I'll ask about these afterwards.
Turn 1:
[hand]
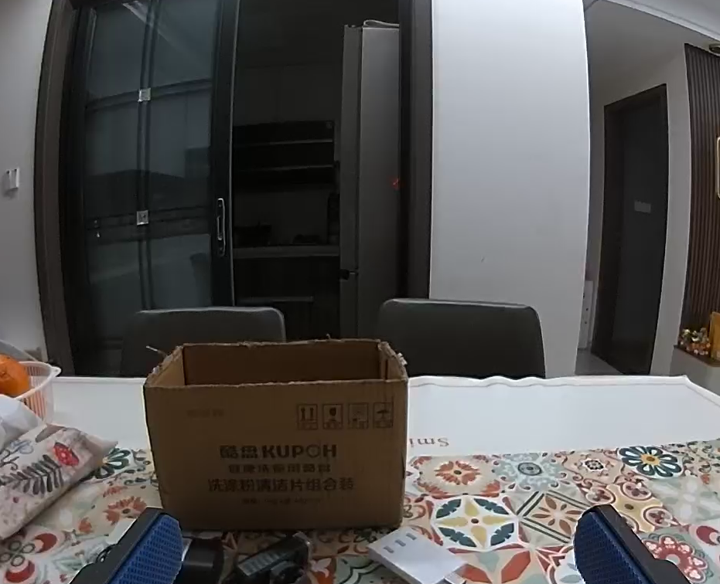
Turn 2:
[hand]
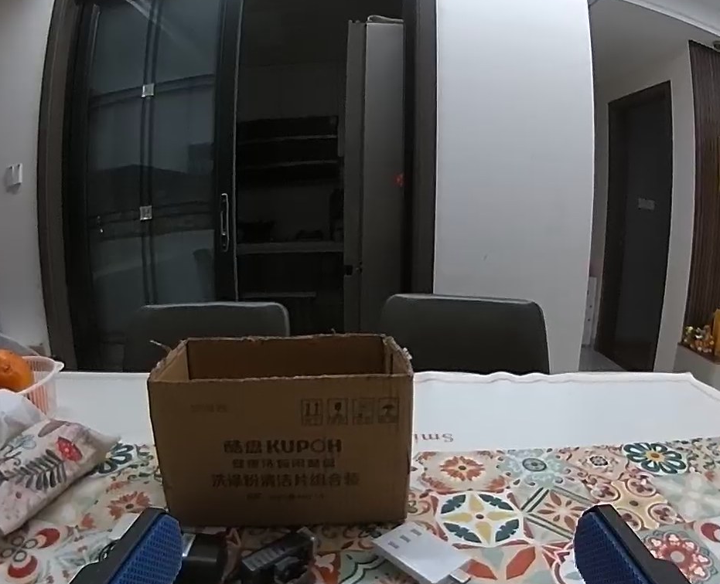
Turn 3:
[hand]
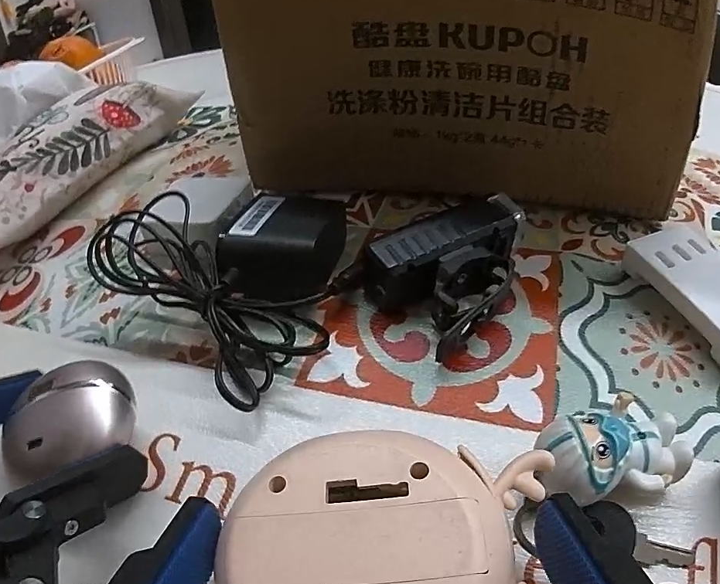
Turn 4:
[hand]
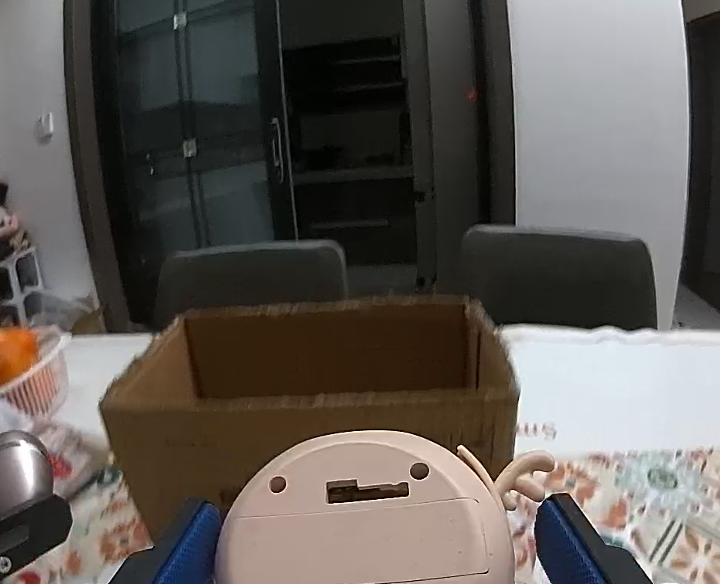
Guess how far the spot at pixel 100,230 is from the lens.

167 centimetres

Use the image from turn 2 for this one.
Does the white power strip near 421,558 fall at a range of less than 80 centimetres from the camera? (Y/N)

Y

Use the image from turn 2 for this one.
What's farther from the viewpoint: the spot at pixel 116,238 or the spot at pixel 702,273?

the spot at pixel 702,273

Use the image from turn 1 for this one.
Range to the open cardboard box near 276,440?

38 centimetres

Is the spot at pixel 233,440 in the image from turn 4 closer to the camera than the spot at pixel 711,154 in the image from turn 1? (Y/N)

Y

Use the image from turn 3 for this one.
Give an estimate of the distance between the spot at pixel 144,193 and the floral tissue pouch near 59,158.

8 centimetres

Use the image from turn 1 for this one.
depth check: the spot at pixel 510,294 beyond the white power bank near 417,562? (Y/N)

Y

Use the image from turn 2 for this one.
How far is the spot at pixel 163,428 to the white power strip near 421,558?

24 centimetres

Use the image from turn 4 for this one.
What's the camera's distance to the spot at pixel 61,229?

166 centimetres

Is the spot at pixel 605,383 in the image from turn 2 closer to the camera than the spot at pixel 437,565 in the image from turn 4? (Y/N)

N

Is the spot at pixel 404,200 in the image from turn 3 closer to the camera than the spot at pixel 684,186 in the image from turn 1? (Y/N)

Y

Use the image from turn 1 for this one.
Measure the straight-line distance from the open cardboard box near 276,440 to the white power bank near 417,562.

16 centimetres

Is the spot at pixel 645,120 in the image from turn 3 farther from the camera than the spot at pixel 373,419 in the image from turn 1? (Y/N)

N

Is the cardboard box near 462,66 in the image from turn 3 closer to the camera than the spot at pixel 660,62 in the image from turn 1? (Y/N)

Y

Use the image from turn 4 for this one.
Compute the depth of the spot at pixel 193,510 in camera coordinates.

10 centimetres

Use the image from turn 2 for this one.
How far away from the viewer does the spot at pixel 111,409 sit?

68 centimetres

